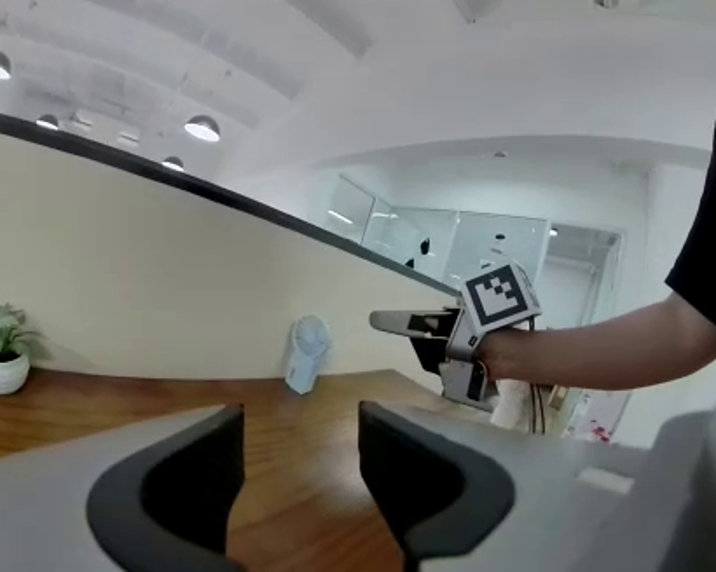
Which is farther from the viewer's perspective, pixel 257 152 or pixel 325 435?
pixel 257 152

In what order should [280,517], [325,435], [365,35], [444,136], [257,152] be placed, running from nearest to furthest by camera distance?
[280,517] → [325,435] → [444,136] → [365,35] → [257,152]

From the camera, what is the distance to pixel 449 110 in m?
1.927

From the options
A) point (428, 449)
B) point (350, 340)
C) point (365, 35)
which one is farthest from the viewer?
point (365, 35)

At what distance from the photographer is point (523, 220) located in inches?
128.28

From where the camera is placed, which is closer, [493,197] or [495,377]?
[495,377]

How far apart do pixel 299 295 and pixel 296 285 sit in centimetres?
2.1

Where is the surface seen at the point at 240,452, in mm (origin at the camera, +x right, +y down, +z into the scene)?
(-48, 73, 95)

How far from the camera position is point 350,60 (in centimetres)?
278.3

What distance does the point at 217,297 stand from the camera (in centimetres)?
32.8

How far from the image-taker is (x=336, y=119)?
9.439 ft

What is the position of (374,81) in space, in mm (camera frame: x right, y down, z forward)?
(268, -2308, 2544)

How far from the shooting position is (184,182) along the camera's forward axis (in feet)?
0.866

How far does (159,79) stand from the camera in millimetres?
2711

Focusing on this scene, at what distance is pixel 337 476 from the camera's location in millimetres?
256

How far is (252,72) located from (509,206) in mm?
4047

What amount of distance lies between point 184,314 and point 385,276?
421 millimetres

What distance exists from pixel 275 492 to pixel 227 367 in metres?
0.212

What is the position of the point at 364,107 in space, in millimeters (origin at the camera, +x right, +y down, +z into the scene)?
(127, -1976, 2594)

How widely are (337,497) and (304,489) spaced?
0.113 feet

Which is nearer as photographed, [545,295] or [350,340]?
[350,340]

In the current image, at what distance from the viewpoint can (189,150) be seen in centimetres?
424.5

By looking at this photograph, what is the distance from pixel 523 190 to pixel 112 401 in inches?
161.47
